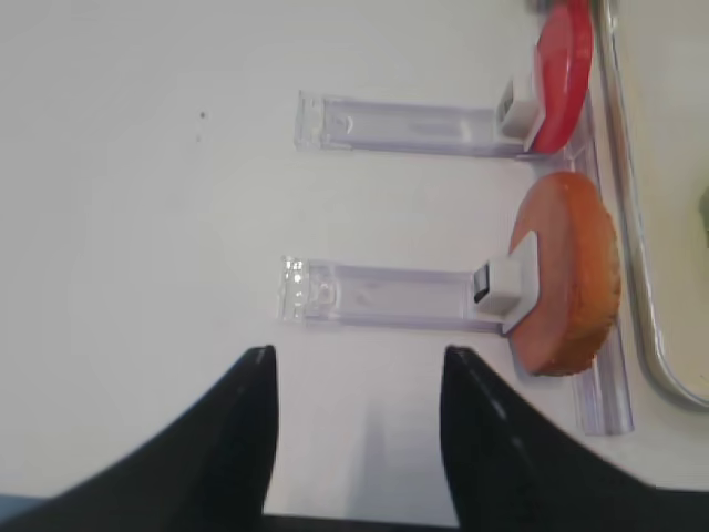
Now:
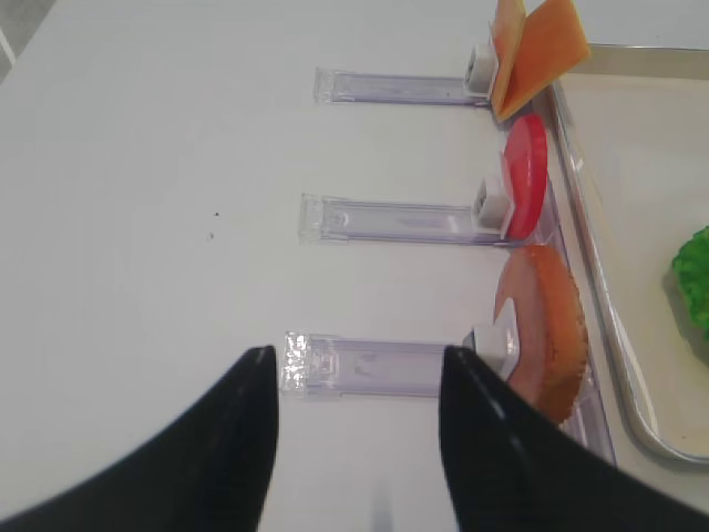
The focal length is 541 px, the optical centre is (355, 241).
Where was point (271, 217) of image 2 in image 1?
[265, 121]
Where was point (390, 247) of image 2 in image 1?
[398, 159]
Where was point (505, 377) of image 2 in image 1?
[520, 319]
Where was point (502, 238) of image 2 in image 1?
[526, 151]
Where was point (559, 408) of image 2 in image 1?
[578, 360]
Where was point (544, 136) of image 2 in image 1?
[589, 31]
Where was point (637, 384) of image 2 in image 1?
[659, 316]
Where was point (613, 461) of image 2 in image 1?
[625, 399]
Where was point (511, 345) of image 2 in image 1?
[529, 284]
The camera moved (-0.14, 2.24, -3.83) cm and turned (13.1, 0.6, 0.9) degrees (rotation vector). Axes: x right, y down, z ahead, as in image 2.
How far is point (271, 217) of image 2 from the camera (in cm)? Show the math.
Same point in image 1: (265, 121)
Lens distortion: small
Corrected for the turn = (265, 121) rotated by (-13.1, -0.6, -0.9) degrees = (260, 248)
Disparity in y = 248 − 217 = 31 px
Pixels from centre = 248 − 241 = 7 px
Depth = (focal length × move down − pixels from centre × move ahead) / disparity = (541 × 2.24 − 7 × (-3.83)) / 31 = (1211.84 − (-26.81)) / 31 = 1238.65 / 31 = 40.0 cm
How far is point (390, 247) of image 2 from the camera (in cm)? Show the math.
Same point in image 1: (398, 159)
Lens distortion: small
Corrected for the turn = (398, 159) rotated by (-13.1, -0.6, -0.9) degrees = (392, 283)
Disparity in y = 283 − 247 = 36 px
Pixels from centre = 283 − 241 = 42 px
Depth = (focal length × move down − pixels from centre × move ahead) / disparity = (541 × 2.24 − 42 × (-3.83)) / 36 = (1211.84 − (-160.86)) / 36 = 1372.7 / 36 = 38.1 cm
